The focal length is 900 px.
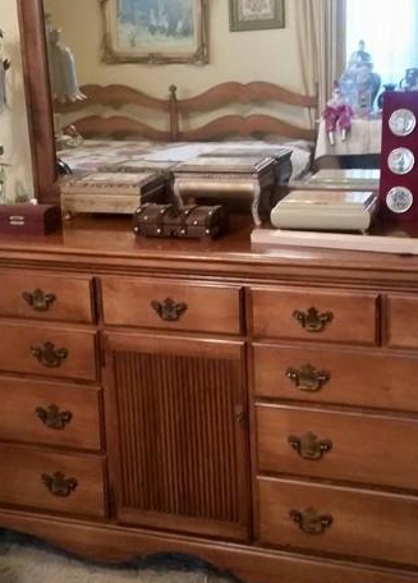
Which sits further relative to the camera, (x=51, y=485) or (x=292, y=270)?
(x=51, y=485)

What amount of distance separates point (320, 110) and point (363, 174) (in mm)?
208

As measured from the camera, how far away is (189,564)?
2.47 m

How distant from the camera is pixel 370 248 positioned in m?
2.03

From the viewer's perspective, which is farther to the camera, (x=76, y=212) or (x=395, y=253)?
(x=76, y=212)

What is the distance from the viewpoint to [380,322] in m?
2.02

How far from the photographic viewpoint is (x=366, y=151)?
2.35 m

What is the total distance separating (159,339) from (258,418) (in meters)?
0.31

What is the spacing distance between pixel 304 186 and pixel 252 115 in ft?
0.84

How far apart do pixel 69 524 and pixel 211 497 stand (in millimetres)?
423

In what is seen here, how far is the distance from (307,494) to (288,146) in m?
0.91

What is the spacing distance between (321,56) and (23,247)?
3.00 feet

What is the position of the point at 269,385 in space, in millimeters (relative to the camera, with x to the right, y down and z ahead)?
(143, 223, 2150)

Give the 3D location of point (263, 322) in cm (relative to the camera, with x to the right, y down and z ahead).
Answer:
(13, 7, 211)

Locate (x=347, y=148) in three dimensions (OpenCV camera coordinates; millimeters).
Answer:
(367, -379, 2369)

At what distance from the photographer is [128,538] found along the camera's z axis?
2.40m

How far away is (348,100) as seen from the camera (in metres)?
2.33

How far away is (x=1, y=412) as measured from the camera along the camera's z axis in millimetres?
2423

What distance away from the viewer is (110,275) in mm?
2208

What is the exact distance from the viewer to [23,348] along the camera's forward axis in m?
2.35
